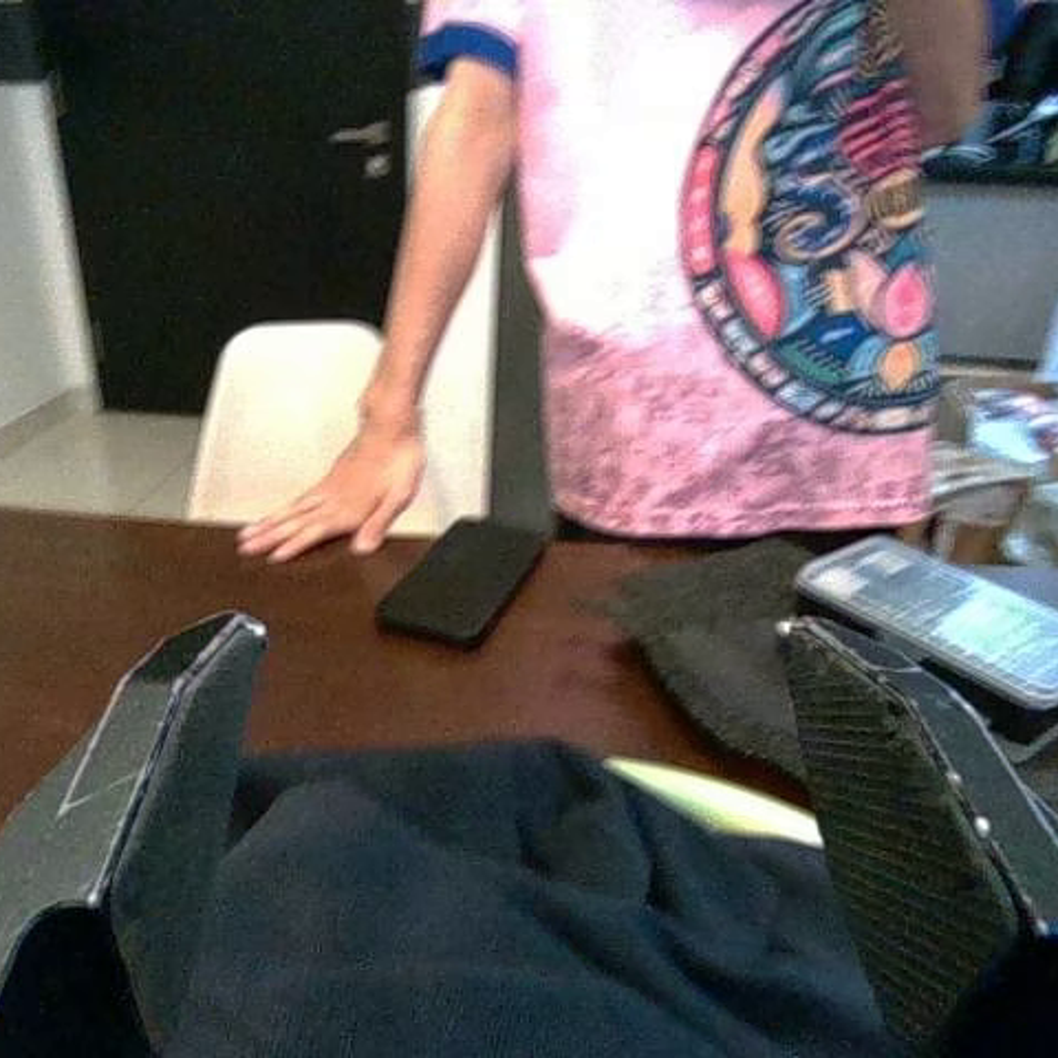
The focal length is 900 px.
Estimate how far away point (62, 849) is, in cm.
7.0
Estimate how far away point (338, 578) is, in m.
0.694
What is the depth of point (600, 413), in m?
0.784
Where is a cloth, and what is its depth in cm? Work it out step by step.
Pixel: (719, 148)
Edge pixels: (529, 273), (923, 241)
Size in pixels = sqrt((923 - 529)^2 + (273 - 241)^2) = 395 px
Actual size ≈ 32.1 cm
Depth = focal length * actual size / size in pixels = 900 * 32.1 / 395 = 73.1 cm
